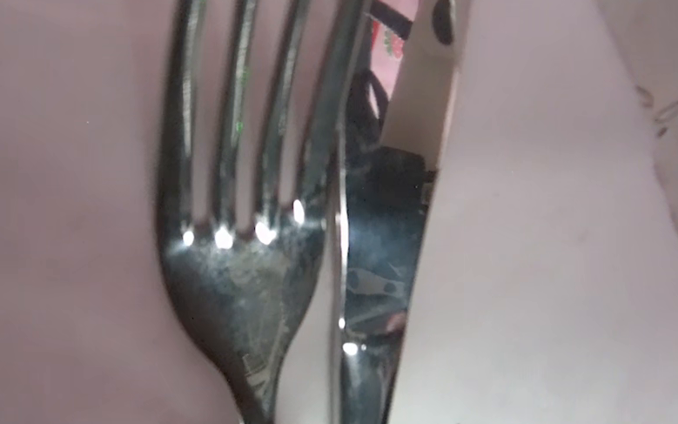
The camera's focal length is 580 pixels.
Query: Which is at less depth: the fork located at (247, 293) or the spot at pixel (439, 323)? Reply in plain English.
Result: That would be the fork located at (247, 293).
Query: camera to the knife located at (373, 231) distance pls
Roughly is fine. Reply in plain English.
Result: The camera is 3 inches from the knife located at (373, 231).
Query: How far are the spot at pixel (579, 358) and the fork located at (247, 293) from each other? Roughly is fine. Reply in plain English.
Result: About 3 inches, straight-line.
